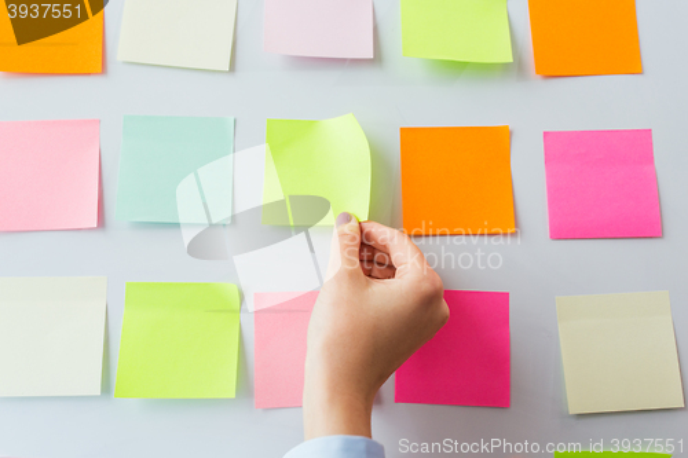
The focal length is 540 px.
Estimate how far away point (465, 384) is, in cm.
36.0
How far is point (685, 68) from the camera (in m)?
0.383
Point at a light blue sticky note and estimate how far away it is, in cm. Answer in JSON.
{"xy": [174, 165], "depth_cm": 36.4}
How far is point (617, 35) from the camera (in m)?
0.380
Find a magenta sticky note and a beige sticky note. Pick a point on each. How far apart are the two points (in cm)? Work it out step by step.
Magenta sticky note: at (463, 356), depth ≈ 36.0 cm
Beige sticky note: at (619, 352), depth ≈ 36.2 cm
Gap in the image plane ≈ 10.6 cm
Depth gap = 36.2 − 36.0 = 0.2 cm
Distance = √(gap in the image plane² + depth gap²) = √(10.6² + 0.2²) = 10.6 cm
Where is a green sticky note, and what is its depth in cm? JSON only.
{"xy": [179, 341], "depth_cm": 35.6}
